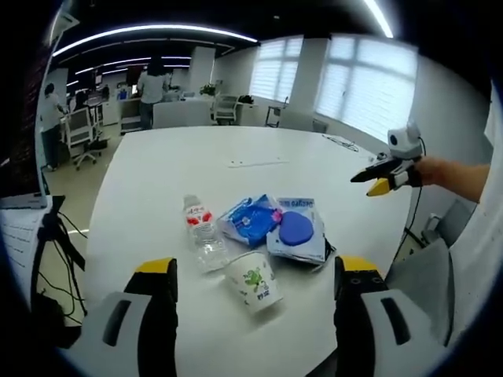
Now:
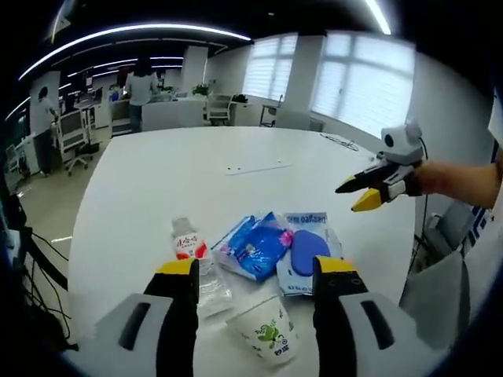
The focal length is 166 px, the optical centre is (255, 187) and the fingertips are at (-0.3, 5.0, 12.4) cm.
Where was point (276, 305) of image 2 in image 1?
[260, 257]
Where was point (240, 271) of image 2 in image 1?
[236, 237]
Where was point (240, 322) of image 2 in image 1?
[232, 268]
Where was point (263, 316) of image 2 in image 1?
[250, 265]
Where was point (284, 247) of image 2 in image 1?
[275, 222]
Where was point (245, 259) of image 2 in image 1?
[241, 228]
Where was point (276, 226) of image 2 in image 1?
[268, 206]
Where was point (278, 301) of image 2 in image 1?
[262, 256]
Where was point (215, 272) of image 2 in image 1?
[217, 238]
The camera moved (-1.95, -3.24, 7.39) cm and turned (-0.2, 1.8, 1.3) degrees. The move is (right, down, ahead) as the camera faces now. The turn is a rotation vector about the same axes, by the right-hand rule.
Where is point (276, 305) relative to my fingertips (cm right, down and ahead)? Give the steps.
In image 1: (260, 257)
Lens distortion: too large to triangulate
Estimated depth ≈ 15.4 cm
Right of the camera ≈ 2.3 cm
Down from the camera ≈ 13.6 cm
Offset = (right, down, depth) - fingertips = (2.3, 13.6, 15.4) - (-0.3, 5.0, 12.4) = (2.6, 8.6, 3.0) cm
Between the fingers? no
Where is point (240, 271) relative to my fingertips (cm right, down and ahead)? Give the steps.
In image 1: (236, 237)
Lens distortion: too large to triangulate
Estimated depth ≈ 22.0 cm
Right of the camera ≈ -2.3 cm
Down from the camera ≈ 12.4 cm
Offset = (right, down, depth) - fingertips = (-2.3, 12.4, 22.0) - (-0.3, 5.0, 12.4) = (-2.0, 7.4, 9.6) cm
Between the fingers? no
